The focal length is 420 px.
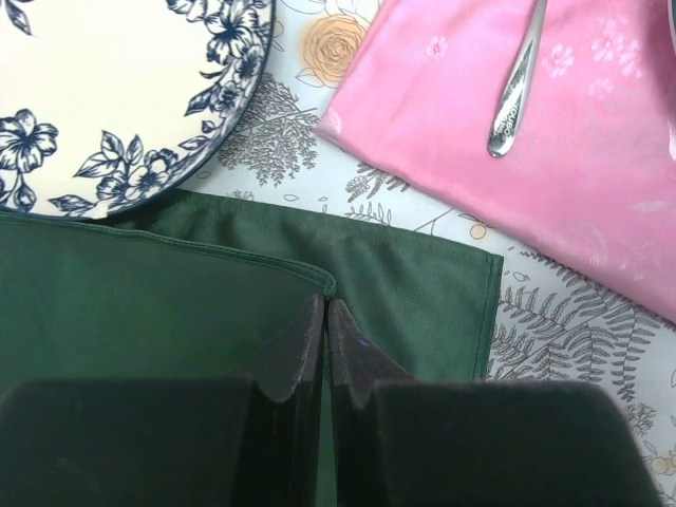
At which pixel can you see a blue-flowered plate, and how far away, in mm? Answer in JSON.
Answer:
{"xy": [106, 85], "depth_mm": 228}

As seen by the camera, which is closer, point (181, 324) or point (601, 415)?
point (601, 415)

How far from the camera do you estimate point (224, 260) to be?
0.223 metres

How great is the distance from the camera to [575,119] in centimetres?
21.6

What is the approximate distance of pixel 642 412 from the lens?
22.2 cm

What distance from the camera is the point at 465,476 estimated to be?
1.15 inches

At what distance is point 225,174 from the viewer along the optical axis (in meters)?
0.233

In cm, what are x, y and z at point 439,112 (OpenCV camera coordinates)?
(5.9, -7.7, 22.0)

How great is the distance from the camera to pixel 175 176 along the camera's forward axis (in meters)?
0.210

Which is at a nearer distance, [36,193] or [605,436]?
[605,436]

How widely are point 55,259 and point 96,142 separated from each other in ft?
0.233

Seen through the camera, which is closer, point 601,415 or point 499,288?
point 601,415

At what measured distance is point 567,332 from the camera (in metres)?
0.223

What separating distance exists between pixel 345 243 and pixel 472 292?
0.074 m

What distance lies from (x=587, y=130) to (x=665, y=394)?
14.8 cm

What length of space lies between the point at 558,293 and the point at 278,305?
0.151 m

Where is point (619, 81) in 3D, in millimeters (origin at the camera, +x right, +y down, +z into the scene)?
(151, -91, 213)

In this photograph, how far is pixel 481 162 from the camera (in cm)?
22.0
